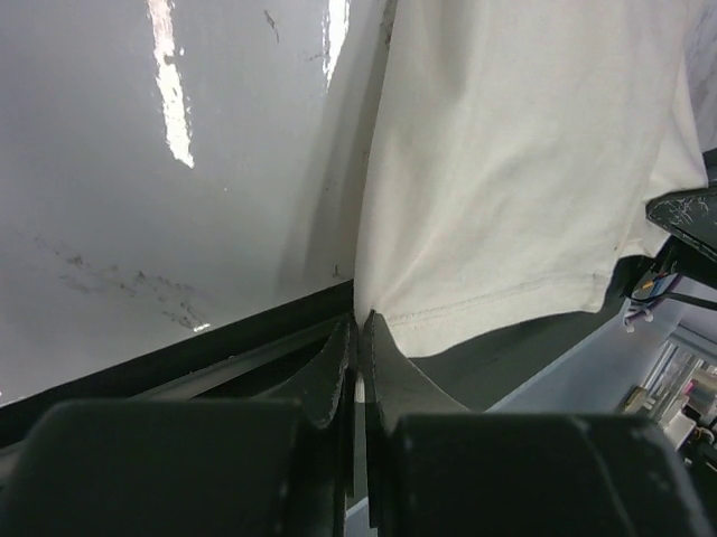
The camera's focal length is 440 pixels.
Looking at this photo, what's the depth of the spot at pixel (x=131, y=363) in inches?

4.6

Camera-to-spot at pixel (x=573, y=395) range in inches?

18.2

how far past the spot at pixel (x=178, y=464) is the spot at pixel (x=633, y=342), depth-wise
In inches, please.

19.9

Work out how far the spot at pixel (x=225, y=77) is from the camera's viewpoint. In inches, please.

3.8

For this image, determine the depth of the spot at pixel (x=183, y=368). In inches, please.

5.0

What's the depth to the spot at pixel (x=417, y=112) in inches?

4.9

